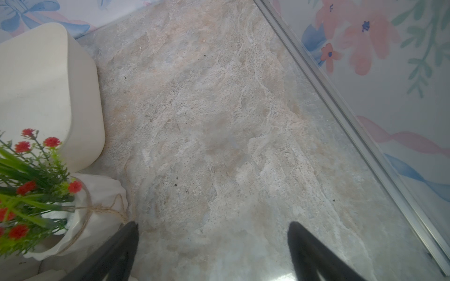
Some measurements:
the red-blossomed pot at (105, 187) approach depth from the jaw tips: 12 cm.
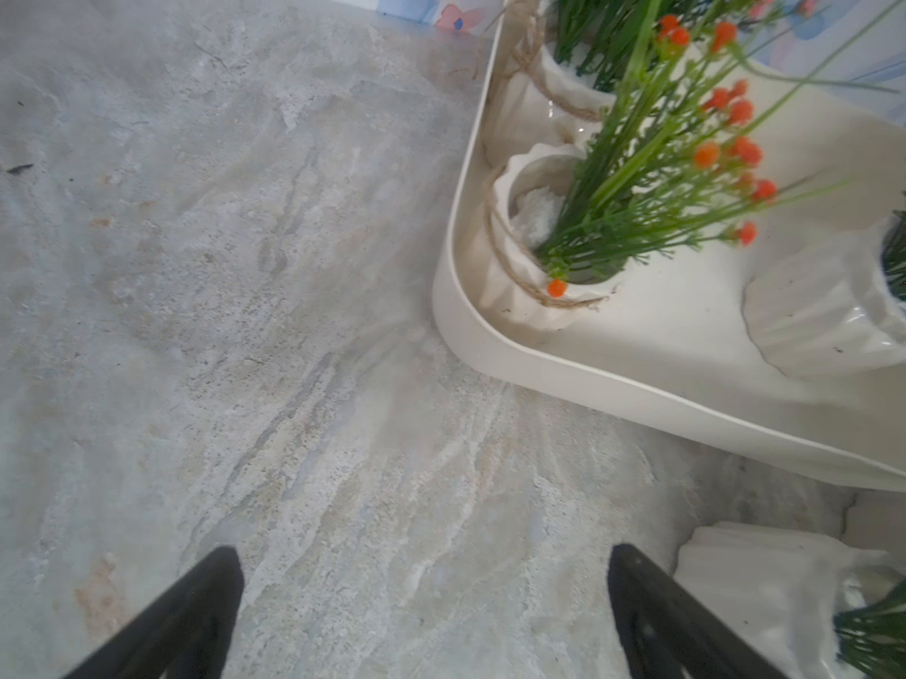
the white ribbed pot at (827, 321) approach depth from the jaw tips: 17 cm.
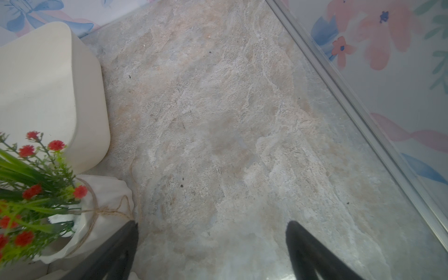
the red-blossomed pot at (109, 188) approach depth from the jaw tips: 11 cm.
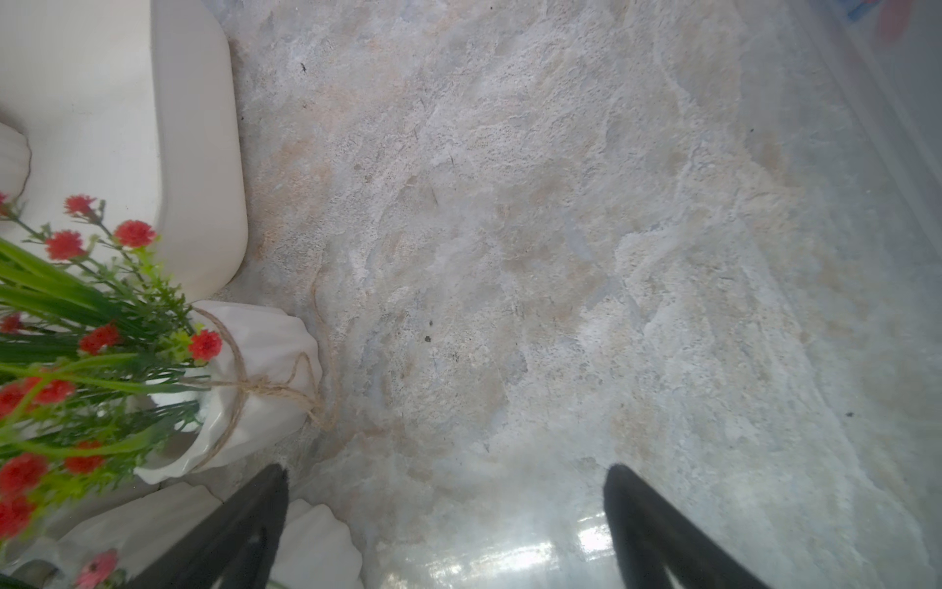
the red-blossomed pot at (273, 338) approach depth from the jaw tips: 12 cm.
